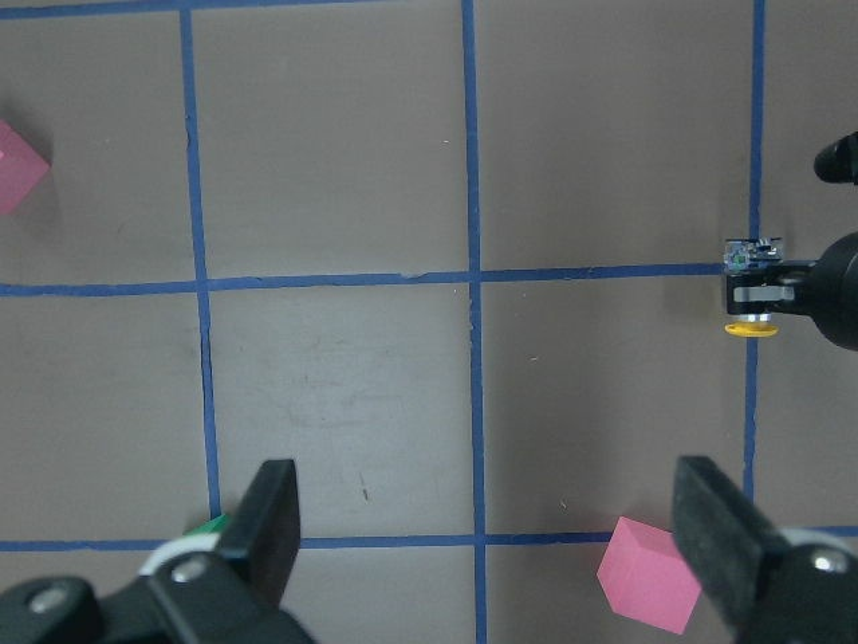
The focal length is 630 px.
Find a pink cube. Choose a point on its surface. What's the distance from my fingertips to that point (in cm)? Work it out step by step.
Where the fingertips would meet: at (484, 472), depth: about 15.9 cm
Pink cube: at (650, 586), depth: about 50.2 cm
Forward = object depth - fingertip depth = 50.2 - 15.9 = 34.3 cm
Right of the fingertips: about 15.8 cm
Down from the fingertips: about 17.5 cm
Straight-line distance = sqrt(forward^2 + right^2 + down^2) = sqrt(34.3^2 + 15.8^2 + 17.5^2) = 41.6 cm
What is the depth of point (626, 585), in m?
0.504
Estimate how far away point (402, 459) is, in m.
0.557
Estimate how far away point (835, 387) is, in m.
0.544
